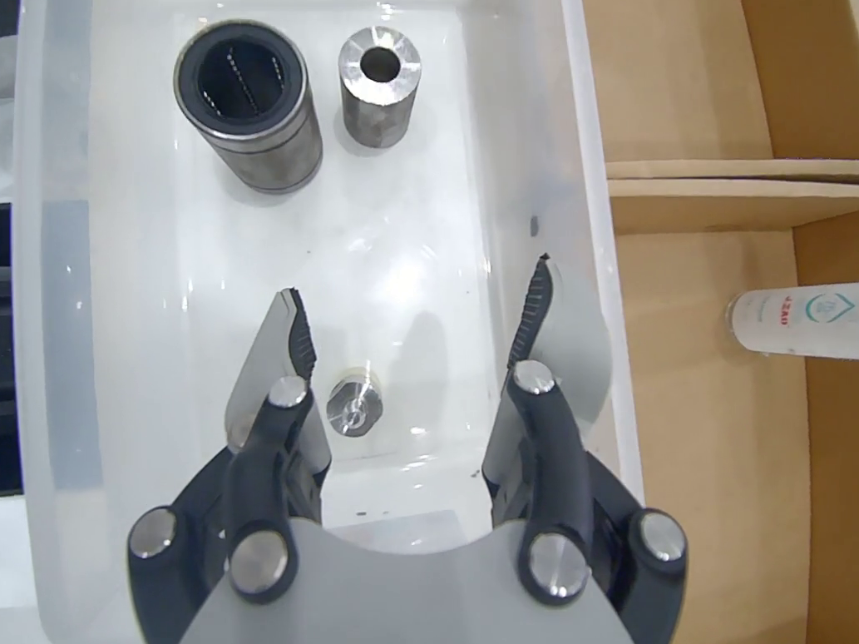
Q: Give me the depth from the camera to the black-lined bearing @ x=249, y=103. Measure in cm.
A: 18.5cm
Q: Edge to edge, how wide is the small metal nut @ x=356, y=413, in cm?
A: 3.0cm
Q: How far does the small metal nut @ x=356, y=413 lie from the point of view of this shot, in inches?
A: 8.5in
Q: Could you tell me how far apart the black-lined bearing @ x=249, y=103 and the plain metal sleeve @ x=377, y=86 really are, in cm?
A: 6.2cm
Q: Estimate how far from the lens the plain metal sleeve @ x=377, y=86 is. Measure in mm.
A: 179mm
